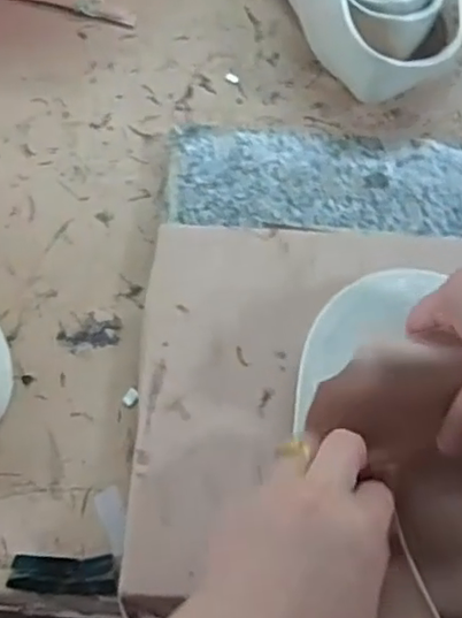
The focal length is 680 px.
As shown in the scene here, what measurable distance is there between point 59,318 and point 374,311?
7.47 inches

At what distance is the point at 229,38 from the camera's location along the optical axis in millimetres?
538

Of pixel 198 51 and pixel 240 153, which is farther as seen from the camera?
pixel 198 51

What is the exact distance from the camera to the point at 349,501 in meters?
0.294

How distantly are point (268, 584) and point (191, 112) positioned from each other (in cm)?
34.5

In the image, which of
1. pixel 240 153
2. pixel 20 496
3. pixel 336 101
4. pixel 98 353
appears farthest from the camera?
pixel 336 101

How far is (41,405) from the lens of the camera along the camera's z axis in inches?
15.64

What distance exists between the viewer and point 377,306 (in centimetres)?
38.4

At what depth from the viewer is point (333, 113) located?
0.510 meters

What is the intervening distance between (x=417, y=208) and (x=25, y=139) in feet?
0.921

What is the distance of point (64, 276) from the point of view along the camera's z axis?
435 mm

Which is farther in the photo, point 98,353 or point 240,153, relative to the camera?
point 240,153

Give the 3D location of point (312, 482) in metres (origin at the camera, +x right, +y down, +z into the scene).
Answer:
(0.034, 0.073, 0.298)

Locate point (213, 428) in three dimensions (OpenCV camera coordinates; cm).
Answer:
(-1.0, 6.4, 37.5)

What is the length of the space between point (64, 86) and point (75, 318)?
0.199 metres

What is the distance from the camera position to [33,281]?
0.433m

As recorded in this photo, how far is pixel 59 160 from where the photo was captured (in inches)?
18.70

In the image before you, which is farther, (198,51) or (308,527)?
(198,51)

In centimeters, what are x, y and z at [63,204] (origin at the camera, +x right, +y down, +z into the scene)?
(-11.4, -7.2, 45.8)

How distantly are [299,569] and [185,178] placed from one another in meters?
0.263

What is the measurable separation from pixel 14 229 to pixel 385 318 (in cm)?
24.6

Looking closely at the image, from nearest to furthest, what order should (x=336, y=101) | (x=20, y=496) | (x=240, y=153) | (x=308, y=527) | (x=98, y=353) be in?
(x=308, y=527), (x=20, y=496), (x=98, y=353), (x=240, y=153), (x=336, y=101)

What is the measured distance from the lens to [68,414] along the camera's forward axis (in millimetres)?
395
